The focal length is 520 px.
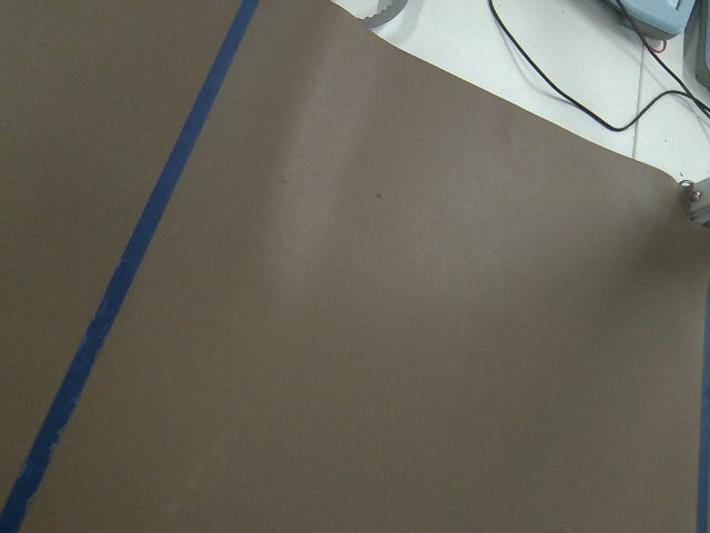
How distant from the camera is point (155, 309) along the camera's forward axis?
0.887 ft

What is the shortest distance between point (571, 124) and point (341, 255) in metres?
0.362

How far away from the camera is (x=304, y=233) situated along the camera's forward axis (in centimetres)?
30.7

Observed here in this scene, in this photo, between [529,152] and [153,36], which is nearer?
[153,36]

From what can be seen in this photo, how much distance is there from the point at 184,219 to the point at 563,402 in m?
0.258

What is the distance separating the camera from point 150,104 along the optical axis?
0.300 m

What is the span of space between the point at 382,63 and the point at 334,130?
2.66 inches

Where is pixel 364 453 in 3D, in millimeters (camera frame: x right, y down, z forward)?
(5, 100, 282)

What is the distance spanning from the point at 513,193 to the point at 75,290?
28.0 cm

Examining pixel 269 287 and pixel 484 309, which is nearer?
pixel 269 287

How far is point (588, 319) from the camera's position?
353 mm

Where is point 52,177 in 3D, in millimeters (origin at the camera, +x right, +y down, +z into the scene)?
(-160, -49, 273)

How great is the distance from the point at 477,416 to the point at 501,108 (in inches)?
8.80

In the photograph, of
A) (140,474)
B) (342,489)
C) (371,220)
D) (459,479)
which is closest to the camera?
(140,474)

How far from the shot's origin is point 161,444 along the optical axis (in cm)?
25.3

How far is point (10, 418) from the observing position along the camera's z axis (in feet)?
0.782

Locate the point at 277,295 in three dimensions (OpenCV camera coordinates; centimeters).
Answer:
(-4.4, 1.5, 29.2)

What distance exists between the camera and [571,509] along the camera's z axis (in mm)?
313

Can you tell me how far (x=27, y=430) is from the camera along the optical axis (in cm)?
23.9

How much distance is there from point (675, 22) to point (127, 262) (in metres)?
0.647

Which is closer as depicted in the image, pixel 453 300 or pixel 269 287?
pixel 269 287

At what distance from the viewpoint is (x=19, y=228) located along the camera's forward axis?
0.858 ft

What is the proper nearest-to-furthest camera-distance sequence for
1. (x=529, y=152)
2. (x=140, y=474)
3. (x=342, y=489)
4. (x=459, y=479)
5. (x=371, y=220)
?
1. (x=140, y=474)
2. (x=342, y=489)
3. (x=459, y=479)
4. (x=371, y=220)
5. (x=529, y=152)
